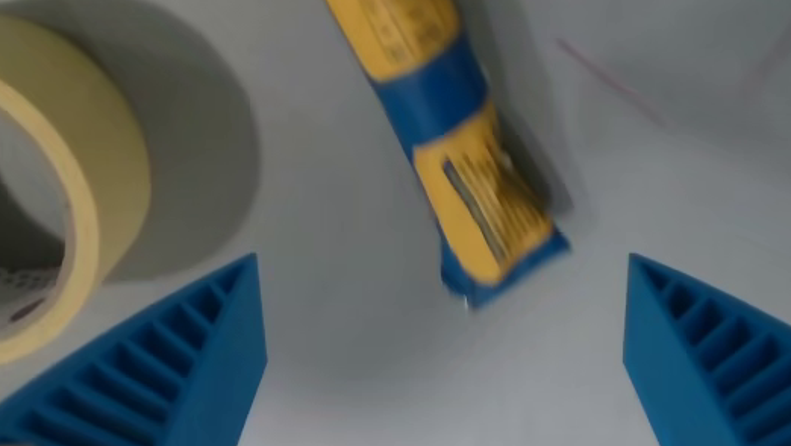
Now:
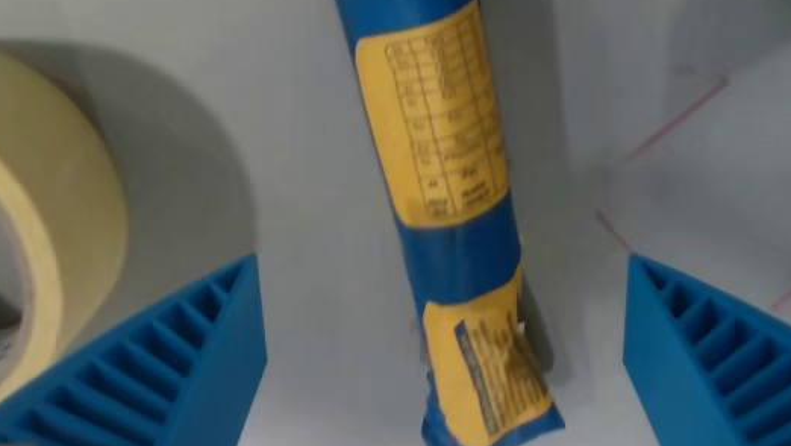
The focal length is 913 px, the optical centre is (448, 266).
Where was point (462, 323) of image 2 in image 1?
[448, 160]
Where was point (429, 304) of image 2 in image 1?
[415, 147]
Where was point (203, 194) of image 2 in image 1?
[204, 105]
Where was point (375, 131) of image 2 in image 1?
out of view
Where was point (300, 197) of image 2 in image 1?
[288, 88]
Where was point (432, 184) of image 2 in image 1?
[386, 32]
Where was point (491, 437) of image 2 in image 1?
[501, 265]
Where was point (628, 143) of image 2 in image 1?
out of view
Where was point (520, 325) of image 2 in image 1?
[505, 157]
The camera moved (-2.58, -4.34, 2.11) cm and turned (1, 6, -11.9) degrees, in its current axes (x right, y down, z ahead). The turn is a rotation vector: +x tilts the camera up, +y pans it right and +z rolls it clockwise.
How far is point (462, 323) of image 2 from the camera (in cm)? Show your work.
In image 1: (448, 160)
Lens distortion: small
Without the rotation = (448, 160) rotated by (-1, -6, 11.9) degrees = (373, 168)
Shift in y = 168 - 323 = -155 px
Pixels from centre = 168 - 266 = -98 px
Depth = (focal length × move down - pixels from centre × move ahead) / shift = (913 × (-4.34) - (-98) × 2.11) / (-155) = (-3962.42 - (-206.78)) / (-155) = -3755.64 / (-155) = 24.2 cm
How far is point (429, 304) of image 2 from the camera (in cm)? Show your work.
In image 1: (415, 147)
Lens distortion: small
Without the rotation = (415, 147) rotated by (-1, -6, 11.9) degrees = (343, 148)
Shift in y = 148 - 304 = -156 px
Pixels from centre = 148 - 266 = -118 px
Depth = (focal length × move down - pixels from centre × move ahead) / shift = (913 × (-4.34) - (-118) × 2.11) / (-156) = (-3962.42 - (-248.98)) / (-156) = -3713.44 / (-156) = 23.8 cm
